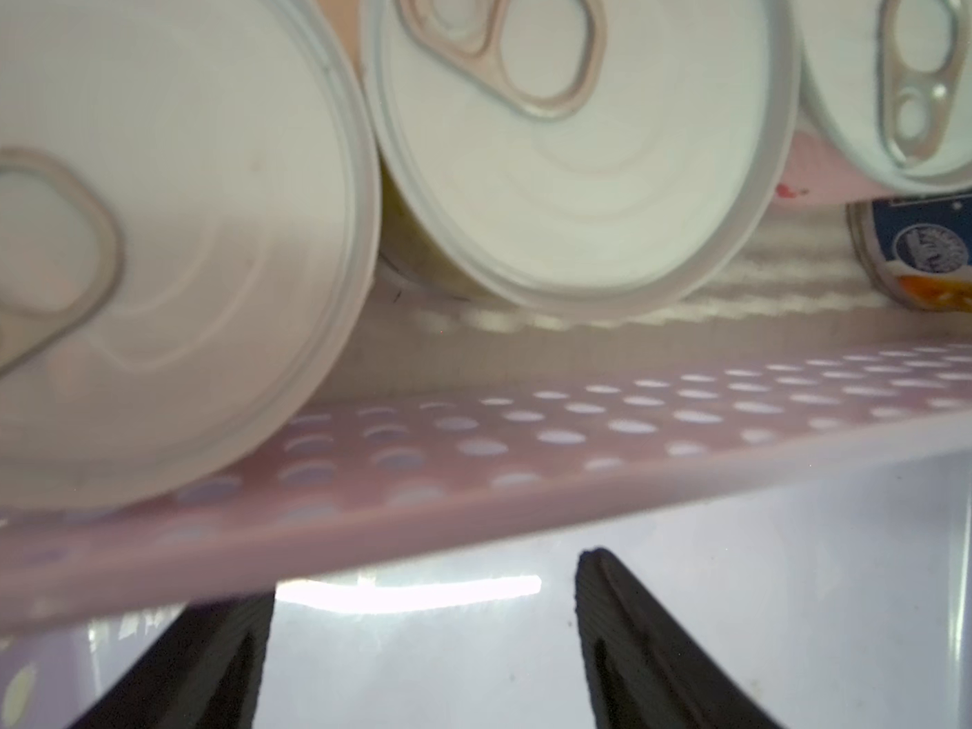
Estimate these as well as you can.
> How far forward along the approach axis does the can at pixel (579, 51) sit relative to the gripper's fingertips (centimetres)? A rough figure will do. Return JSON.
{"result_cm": 2}
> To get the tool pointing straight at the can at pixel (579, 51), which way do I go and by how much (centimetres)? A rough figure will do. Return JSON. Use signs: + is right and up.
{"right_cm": 2, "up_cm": 9}
